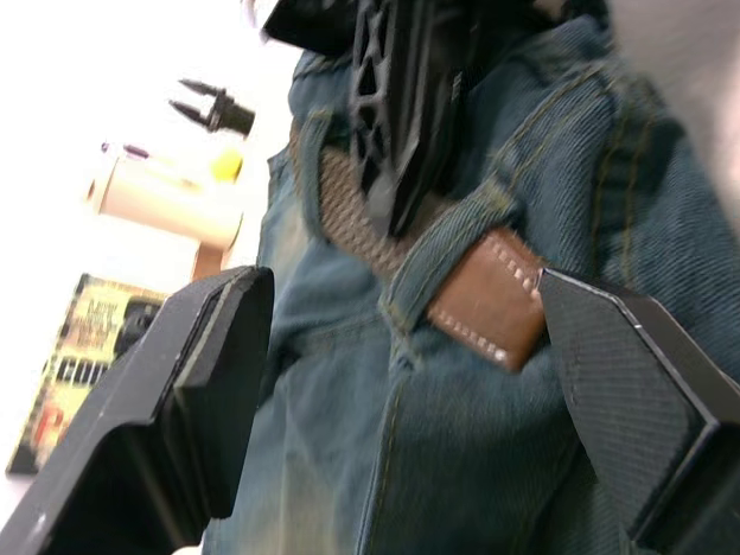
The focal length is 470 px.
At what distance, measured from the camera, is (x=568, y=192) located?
0.354 ft

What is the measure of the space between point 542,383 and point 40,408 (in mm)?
618

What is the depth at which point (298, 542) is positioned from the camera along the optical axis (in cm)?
23.0

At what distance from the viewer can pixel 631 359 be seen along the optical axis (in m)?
0.071

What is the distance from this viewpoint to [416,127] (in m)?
0.121

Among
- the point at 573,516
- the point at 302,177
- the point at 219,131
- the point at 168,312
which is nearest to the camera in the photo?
the point at 168,312

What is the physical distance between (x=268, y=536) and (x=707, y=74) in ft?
0.938

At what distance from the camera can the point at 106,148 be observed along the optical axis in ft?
1.877

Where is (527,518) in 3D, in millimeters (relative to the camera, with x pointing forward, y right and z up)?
(104, 35, -54)

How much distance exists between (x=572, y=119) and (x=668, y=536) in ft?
0.292

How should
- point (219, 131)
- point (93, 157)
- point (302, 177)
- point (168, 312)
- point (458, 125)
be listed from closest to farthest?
1. point (168, 312)
2. point (458, 125)
3. point (302, 177)
4. point (93, 157)
5. point (219, 131)

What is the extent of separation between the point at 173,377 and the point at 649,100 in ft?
0.397

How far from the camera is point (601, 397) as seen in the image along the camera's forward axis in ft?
0.267

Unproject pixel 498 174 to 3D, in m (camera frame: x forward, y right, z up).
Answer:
(0.123, 0.034, 0.027)

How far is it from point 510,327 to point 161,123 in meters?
0.833

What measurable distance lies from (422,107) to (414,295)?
0.049m

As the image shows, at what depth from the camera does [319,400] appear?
0.251 metres

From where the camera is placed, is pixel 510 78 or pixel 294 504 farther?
pixel 294 504

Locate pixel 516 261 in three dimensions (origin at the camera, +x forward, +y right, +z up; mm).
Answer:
(108, 34, 4)

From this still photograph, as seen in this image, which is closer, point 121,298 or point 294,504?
point 294,504

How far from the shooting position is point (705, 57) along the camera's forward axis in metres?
0.117

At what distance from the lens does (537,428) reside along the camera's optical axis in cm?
9.5

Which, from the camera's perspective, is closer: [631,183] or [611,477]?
[611,477]
